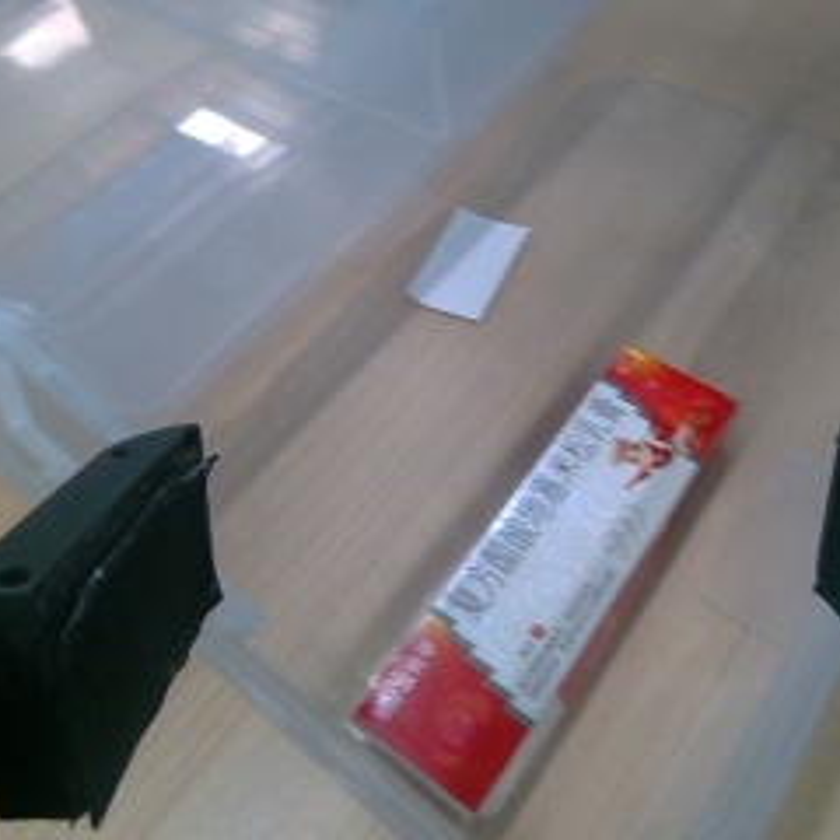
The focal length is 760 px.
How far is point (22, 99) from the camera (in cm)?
39.7
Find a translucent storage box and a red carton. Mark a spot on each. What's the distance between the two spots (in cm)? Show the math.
Translucent storage box: at (110, 201), depth ≈ 34.5 cm
Red carton: at (481, 673), depth ≈ 18.9 cm
Difference in the image plane ≈ 22.8 cm
Depth difference = 34.5 - 18.9 = 15.6 cm
Distance = √(difference in the image plane² + depth difference²) = √(22.8² + 15.6²) = 27.6 cm
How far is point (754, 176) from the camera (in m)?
0.32
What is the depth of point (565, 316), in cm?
28.4
